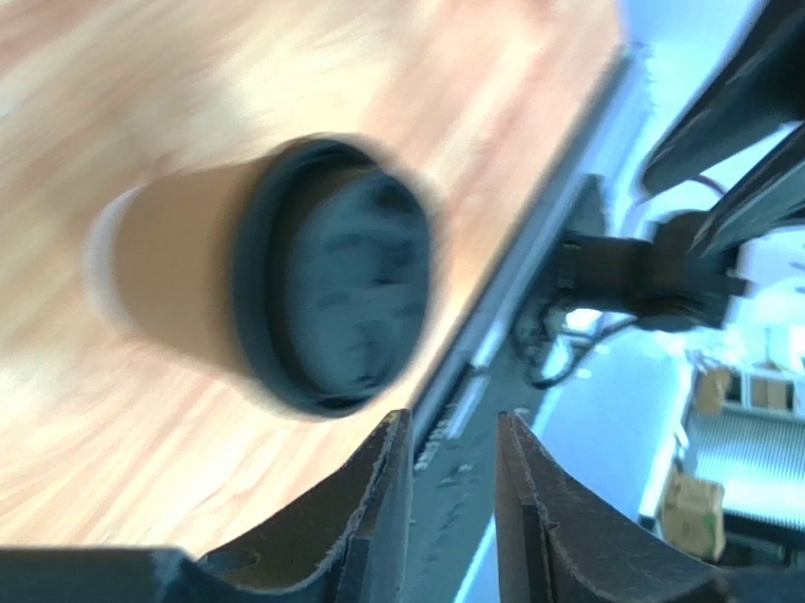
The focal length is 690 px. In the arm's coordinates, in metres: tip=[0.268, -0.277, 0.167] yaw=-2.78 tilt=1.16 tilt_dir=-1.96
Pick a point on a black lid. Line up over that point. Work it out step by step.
Black lid: pixel (332, 239)
Going straight down, the gripper lands at: (61, 358)
Offset right in the image ≈ 0.023 m
Offset up in the image ≈ 0.041 m
Image right, in the arm's axes = (cos(yaw), sin(yaw)) = (cos(-2.78), sin(-2.78)) = (-0.935, -0.354)
Image up, in the arm's axes = (-sin(yaw), cos(yaw)) = (0.354, -0.935)
Move = offset right × image right + offset up × image up = 0.023 × (-0.935, -0.354) + 0.041 × (0.354, -0.935) = (-0.007, -0.046) m
Target = tip + move = (0.268, -0.277) + (-0.007, -0.046) = (0.261, -0.323) m
Length of the move = √((-0.007)² + (-0.046)²) = 0.047 m
Lined up to begin with (within 0.02 m)? 0.047 ≥ 0.02, so no
